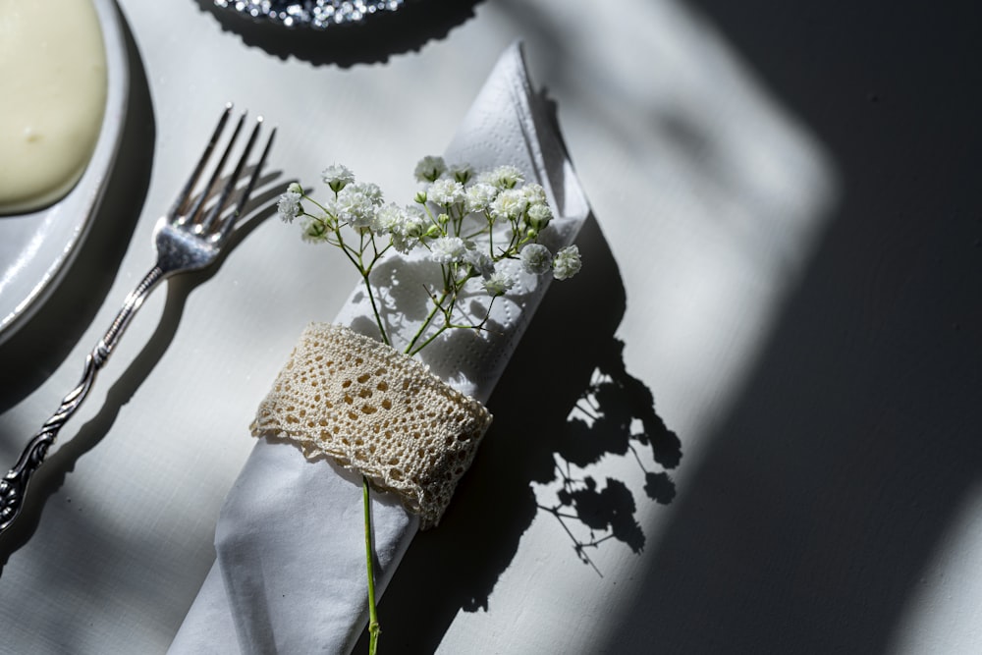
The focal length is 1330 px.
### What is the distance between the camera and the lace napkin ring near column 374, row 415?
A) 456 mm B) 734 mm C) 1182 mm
A

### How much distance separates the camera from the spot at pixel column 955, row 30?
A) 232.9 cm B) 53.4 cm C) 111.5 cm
B

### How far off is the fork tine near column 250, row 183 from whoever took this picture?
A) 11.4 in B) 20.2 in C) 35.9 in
B

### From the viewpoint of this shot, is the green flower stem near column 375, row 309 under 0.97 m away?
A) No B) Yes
B

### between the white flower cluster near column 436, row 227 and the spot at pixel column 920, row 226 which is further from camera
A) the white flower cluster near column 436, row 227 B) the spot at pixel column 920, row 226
B

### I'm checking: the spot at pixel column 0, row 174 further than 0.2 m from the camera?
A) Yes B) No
A

